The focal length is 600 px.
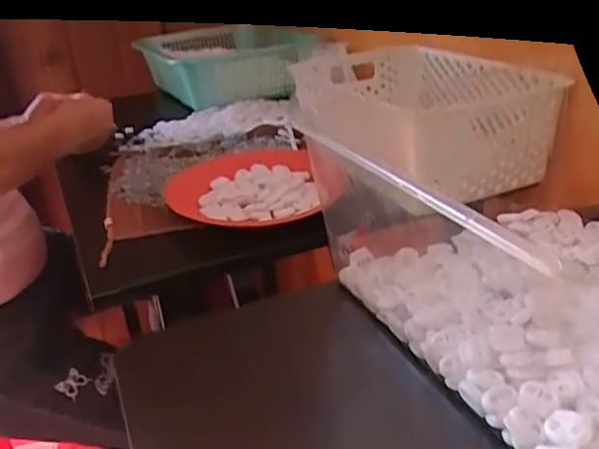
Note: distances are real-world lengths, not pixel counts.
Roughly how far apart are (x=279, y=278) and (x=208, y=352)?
0.505 feet

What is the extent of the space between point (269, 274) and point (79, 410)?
14.82 inches

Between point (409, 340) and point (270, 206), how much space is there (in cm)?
26.7

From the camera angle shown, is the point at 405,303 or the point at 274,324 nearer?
the point at 405,303

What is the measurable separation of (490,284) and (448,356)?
0.077 metres

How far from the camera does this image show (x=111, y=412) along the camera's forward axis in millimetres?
802

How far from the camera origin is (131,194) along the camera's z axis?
0.734m

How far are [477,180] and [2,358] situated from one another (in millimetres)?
621

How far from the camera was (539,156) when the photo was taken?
2.140ft

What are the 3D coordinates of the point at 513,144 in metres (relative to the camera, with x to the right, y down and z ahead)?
(0.223, -0.083, 0.625)

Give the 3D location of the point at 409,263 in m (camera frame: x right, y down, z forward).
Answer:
(0.094, 0.034, 0.514)

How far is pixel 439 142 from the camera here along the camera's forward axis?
1.918ft

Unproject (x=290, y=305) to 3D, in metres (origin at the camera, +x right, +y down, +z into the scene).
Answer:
(-0.008, 0.067, 0.500)

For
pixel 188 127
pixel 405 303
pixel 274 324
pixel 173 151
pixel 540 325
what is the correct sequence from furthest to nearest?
1. pixel 188 127
2. pixel 173 151
3. pixel 274 324
4. pixel 405 303
5. pixel 540 325

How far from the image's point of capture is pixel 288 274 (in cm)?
61.1

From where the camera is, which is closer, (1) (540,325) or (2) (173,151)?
(1) (540,325)

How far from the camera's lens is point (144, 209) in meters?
0.685

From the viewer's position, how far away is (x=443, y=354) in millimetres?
384

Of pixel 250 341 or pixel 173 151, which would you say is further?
pixel 173 151

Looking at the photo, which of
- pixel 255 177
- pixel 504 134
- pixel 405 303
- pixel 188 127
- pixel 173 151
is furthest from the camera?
pixel 188 127

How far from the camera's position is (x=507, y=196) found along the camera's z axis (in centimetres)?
66.8

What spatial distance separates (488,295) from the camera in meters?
0.419

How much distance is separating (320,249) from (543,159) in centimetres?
27.0
